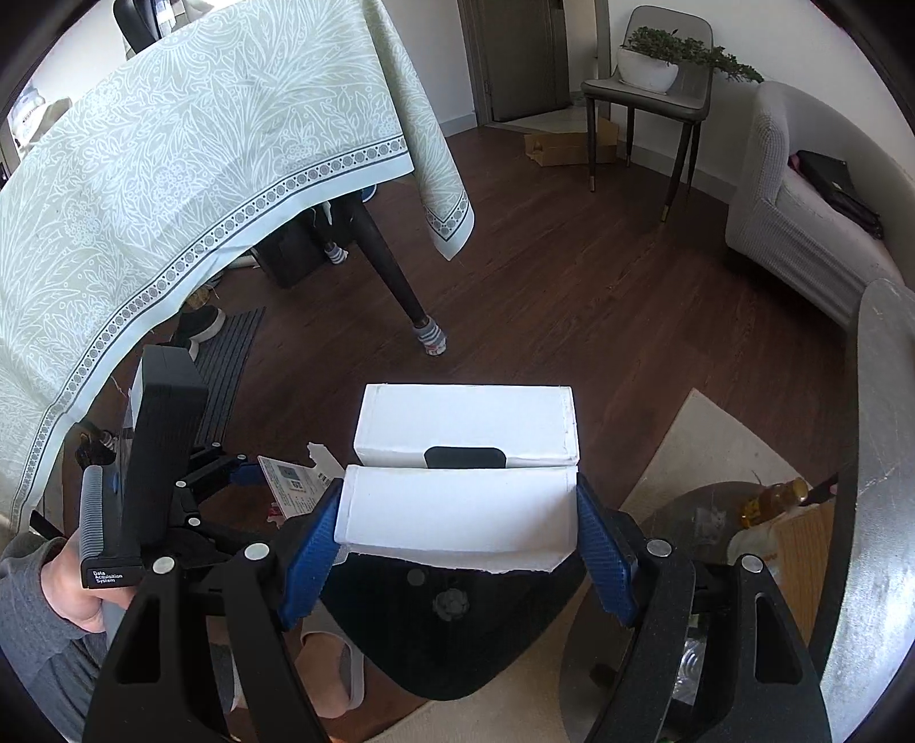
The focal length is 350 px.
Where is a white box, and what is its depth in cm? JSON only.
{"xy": [401, 419], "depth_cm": 11.4}
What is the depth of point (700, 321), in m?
0.711
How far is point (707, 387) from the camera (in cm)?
61.6
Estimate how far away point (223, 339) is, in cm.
93.1
